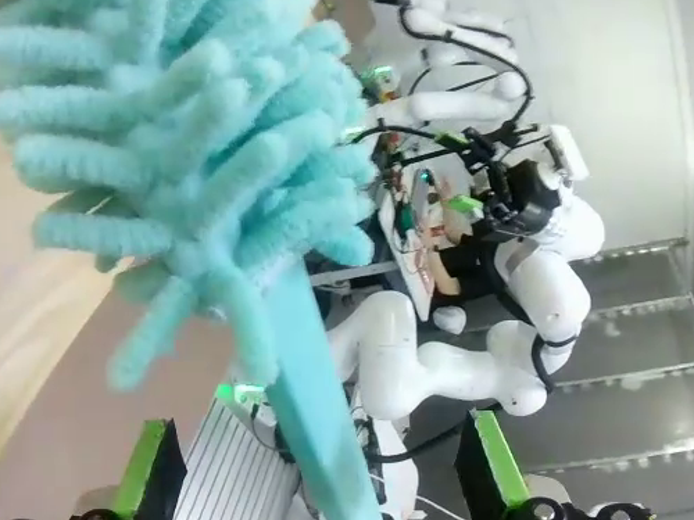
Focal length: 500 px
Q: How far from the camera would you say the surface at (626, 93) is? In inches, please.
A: 119.1
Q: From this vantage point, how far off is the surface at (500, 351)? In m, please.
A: 1.055
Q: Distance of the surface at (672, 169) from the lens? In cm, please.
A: 327.0
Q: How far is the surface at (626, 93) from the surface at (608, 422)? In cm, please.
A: 222.1
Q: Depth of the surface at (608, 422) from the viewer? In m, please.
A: 2.819
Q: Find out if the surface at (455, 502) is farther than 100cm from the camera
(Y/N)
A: Y
